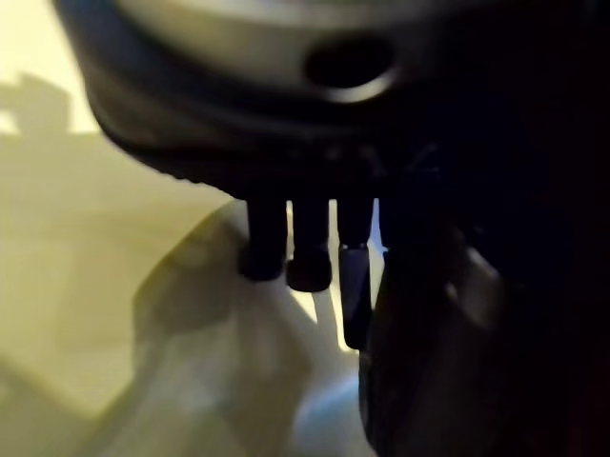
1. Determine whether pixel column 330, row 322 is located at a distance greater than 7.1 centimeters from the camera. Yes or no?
Yes.
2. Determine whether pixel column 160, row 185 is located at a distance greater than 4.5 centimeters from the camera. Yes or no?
Yes.
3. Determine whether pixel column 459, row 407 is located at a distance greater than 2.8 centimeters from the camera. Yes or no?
Yes.
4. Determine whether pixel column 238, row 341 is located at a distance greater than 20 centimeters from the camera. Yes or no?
No.
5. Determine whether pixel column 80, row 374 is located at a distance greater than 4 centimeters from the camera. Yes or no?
Yes.
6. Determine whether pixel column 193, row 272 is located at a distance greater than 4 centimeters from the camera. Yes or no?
Yes.
